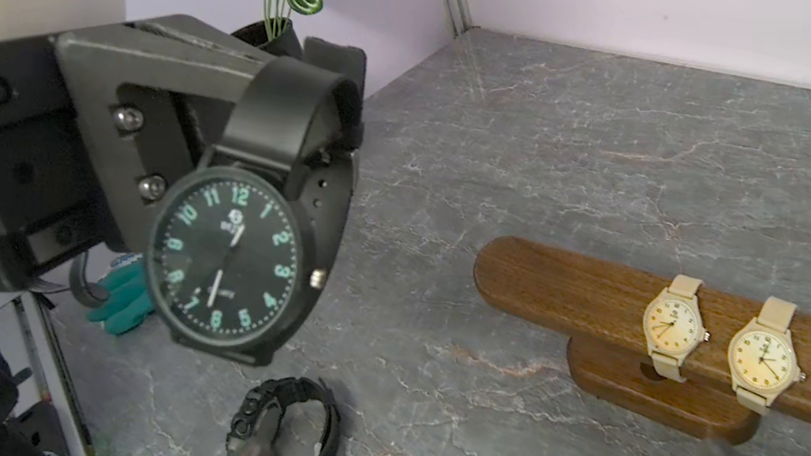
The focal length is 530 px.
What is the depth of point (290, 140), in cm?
12.8
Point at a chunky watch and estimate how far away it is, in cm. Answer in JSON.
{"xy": [671, 318], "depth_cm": 30.4}
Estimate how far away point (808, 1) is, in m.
0.56
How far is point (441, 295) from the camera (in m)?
0.48
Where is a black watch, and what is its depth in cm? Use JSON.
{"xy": [245, 236], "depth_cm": 12.4}
